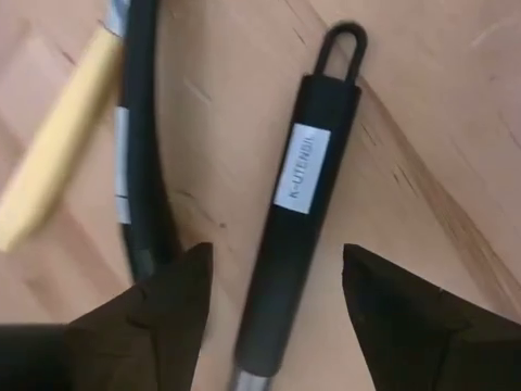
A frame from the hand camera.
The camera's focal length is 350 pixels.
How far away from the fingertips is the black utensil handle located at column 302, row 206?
around 1.8 centimetres
